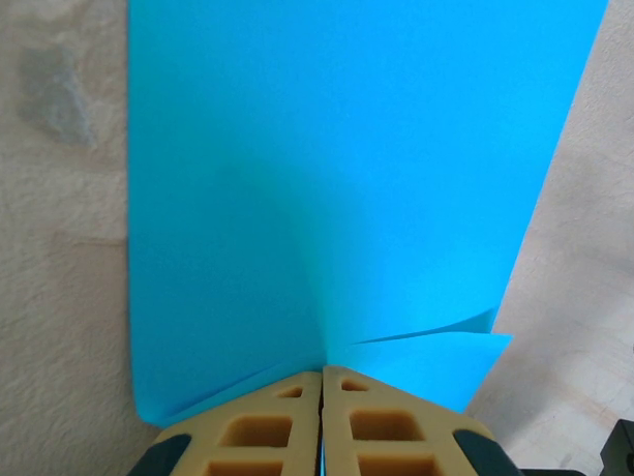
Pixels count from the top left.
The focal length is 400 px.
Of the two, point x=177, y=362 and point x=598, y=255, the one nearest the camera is point x=177, y=362.
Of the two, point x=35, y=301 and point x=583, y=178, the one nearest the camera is point x=35, y=301.
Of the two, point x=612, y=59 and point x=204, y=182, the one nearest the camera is point x=204, y=182.
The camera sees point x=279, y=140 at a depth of 6.6 centimetres.
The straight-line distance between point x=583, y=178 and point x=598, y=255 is 5.3 centimetres.
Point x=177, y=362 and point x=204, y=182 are 3.2 centimetres apart.
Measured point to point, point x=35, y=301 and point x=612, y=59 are 15.3 centimetres apart.
